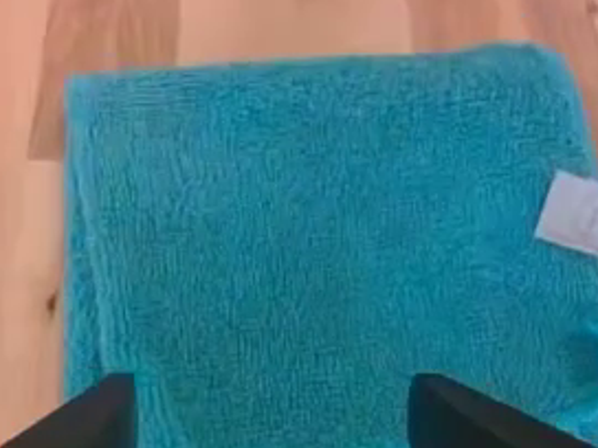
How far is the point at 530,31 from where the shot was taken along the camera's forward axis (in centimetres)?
29.2

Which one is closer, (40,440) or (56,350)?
(40,440)

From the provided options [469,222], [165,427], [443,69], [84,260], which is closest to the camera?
[165,427]

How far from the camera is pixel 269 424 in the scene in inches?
6.89

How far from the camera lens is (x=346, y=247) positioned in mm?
202

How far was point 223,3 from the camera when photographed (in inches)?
10.42

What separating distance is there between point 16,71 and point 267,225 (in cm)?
10.2

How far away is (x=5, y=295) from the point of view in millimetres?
190

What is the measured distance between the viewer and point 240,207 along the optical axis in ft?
0.665

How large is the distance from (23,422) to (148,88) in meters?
0.107

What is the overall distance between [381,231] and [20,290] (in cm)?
10.3

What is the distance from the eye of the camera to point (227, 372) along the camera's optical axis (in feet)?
0.589

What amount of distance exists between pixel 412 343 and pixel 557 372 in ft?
0.125

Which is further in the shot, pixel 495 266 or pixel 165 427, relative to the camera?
pixel 495 266

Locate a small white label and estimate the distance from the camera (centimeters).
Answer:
[581,214], 21.0 centimeters

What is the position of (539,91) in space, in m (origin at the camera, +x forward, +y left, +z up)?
(0.231, -0.072, 0.040)

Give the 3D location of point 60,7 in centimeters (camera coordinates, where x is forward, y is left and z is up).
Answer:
(24.7, 8.4, 7.6)

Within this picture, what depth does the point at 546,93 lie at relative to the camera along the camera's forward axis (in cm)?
23.1
